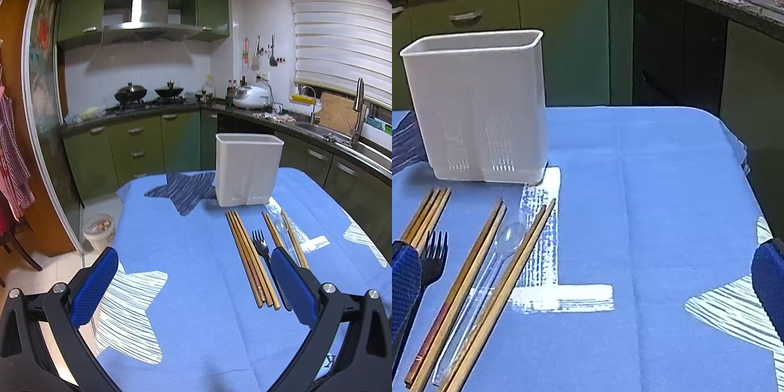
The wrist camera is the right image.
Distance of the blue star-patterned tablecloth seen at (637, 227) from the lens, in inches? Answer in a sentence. The z-distance from the camera to the blue star-patterned tablecloth seen at (637, 227) is 15.3 in.
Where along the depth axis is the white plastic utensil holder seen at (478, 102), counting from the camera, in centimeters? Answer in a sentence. The white plastic utensil holder seen at (478, 102) sits 38.9 cm from the camera.
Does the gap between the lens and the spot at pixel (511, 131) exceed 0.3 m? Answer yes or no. Yes
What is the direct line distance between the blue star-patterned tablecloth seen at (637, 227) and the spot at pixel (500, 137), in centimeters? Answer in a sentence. The vector from the blue star-patterned tablecloth seen at (637, 227) to the spot at pixel (500, 137) has a length of 16.8 cm.
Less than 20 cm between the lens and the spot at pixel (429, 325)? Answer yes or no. No
